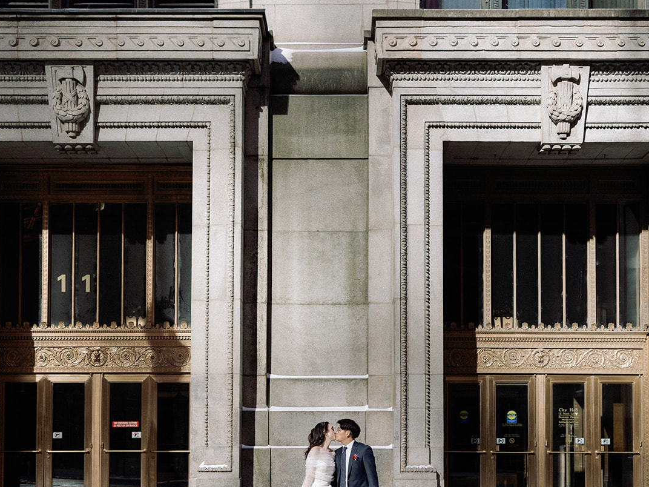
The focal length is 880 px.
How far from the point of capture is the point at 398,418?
1404cm

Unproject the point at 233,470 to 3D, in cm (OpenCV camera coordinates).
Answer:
(-144, 362, 1392)

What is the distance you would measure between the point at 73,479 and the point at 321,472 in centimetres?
688

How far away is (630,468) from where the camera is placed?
610 inches

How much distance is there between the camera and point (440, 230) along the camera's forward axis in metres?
14.6

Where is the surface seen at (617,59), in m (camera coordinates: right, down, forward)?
(4.76, -2.98, 14.44)

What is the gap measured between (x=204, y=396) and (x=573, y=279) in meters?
6.95

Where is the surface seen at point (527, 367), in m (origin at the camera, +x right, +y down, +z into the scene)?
(3.61, 2.20, 15.65)

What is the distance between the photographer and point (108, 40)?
1445cm

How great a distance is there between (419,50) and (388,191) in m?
2.34

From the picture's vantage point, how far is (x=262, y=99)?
15.1m

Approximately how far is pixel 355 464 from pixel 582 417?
22.3 feet

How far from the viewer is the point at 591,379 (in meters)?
15.7

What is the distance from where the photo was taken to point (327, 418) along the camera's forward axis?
14.5m

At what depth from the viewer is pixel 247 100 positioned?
49.4 ft

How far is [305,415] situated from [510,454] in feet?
12.7

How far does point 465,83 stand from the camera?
581 inches

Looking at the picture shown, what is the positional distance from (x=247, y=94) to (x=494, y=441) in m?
7.43
